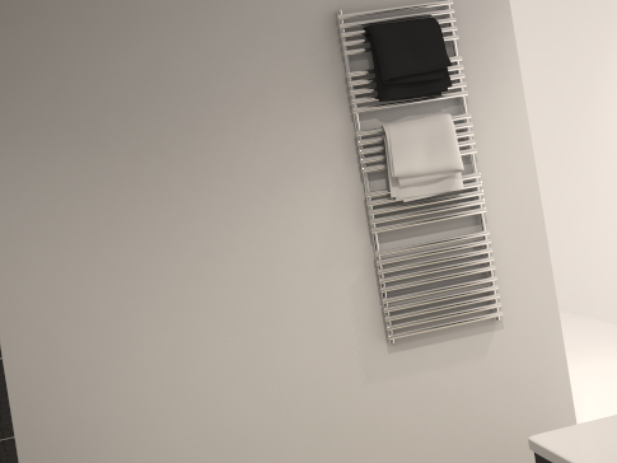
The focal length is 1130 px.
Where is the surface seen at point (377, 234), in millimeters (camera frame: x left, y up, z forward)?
(-263, -10, 4332)

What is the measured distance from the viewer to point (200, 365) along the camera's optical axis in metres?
4.22

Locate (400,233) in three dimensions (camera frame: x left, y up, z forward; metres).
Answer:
(-0.35, -0.01, 4.38)

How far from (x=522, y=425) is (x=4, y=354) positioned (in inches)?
78.8

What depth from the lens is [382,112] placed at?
433 centimetres

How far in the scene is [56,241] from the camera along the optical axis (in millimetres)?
4074

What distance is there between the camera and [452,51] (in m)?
4.39

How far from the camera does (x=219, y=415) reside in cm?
425

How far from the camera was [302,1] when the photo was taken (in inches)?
167

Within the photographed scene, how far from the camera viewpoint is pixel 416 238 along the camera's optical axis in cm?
439

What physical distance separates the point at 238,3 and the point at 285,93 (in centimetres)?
38

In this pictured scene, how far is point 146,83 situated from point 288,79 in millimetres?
531

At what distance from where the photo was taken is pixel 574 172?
7015 mm

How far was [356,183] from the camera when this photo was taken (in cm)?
433

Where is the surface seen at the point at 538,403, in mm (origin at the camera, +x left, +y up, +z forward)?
(-914, -679, 4551)

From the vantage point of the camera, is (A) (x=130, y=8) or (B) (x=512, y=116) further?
(B) (x=512, y=116)

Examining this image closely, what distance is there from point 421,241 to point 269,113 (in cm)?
78

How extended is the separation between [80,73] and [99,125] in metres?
0.20

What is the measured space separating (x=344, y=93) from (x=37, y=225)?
1.23 m

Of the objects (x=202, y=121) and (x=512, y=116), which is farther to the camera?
(x=512, y=116)

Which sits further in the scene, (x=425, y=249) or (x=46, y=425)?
(x=425, y=249)
